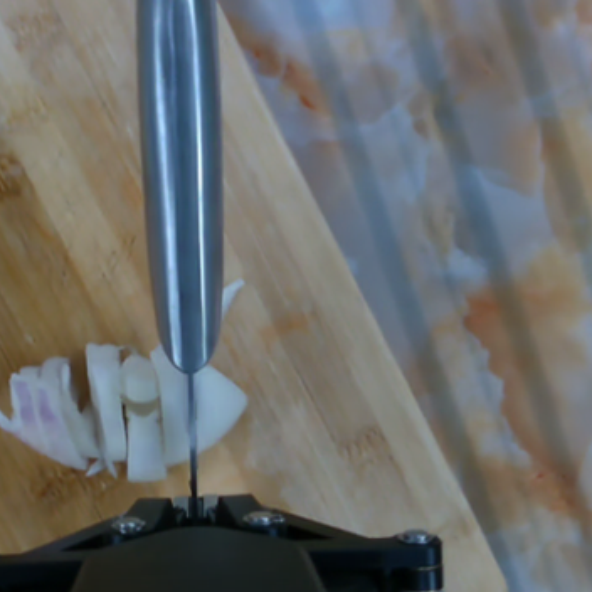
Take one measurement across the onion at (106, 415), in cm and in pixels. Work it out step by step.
True span ≈ 4.6 cm
Edges: (102, 344), (110, 462)
Apparent span = √((110 − 102)² + (462 − 344)²) = 118 px
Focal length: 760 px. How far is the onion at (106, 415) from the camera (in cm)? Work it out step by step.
Distance from the camera = focal length × true span ÷ apparent span = 760 × 4.6 ÷ 118 = 29.6 cm
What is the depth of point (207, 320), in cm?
17.3
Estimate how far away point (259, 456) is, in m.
0.317
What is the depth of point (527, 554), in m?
0.342
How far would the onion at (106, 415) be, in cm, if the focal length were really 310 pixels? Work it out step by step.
Distance from the camera = focal length × true span ÷ apparent span = 310 × 4.6 ÷ 118 = 12.1 cm
